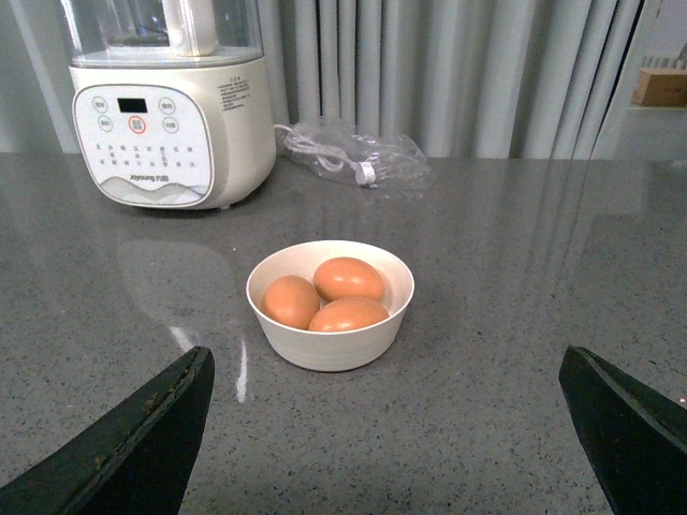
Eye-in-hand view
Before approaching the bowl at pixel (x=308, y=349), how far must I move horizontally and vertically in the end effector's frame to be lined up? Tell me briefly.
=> Move the gripper 1.2in to the left and 4.4in down.
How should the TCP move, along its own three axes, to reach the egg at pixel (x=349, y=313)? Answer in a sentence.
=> It's 0.2in to the left, 3.8in down and 5.8in forward in the gripper's frame.
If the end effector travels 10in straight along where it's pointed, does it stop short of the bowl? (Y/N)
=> N
